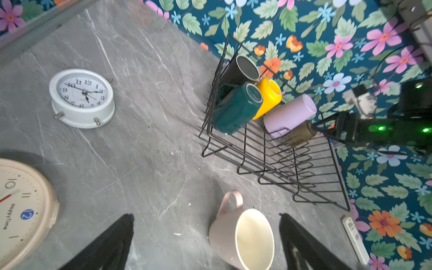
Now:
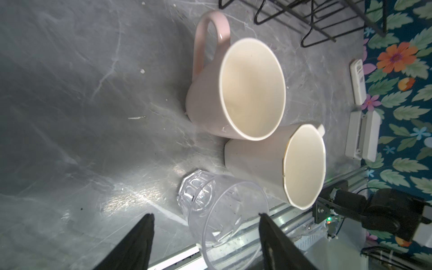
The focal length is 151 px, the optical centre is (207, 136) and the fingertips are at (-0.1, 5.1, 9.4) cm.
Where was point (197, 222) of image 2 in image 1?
out of view
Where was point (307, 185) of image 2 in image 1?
out of view
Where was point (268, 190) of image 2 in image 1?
out of view
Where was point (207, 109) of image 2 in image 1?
[223, 242]
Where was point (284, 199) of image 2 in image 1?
out of view
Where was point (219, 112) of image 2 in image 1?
[232, 247]
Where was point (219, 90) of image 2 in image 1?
[235, 236]
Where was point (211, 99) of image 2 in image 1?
[228, 237]
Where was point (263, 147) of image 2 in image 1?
out of view
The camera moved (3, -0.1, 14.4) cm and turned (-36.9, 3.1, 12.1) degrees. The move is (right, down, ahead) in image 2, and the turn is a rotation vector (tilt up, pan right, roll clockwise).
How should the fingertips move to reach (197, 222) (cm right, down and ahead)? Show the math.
In image 1: out of view, so can't triangulate
Estimated depth ≈ 14.8 cm
Right of the camera ≈ -1.0 cm
Down from the camera ≈ 7.9 cm
From the fingertips = (right, down, depth) - fingertips = (-1.0, 7.9, 14.8) - (-0.1, 5.1, 9.4) = (-0.9, 2.8, 5.4) cm
Would the fingertips close on that exact spot? no
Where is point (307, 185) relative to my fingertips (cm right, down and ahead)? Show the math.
In image 1: out of view, so can't triangulate
Estimated depth ≈ 17.9 cm
Right of the camera ≈ 11.9 cm
Down from the camera ≈ 5.4 cm
From the fingertips = (right, down, depth) - fingertips = (11.9, 5.4, 17.9) - (-0.1, 5.1, 9.4) = (12.0, 0.3, 8.5) cm
Would the fingertips close on that exact spot? no
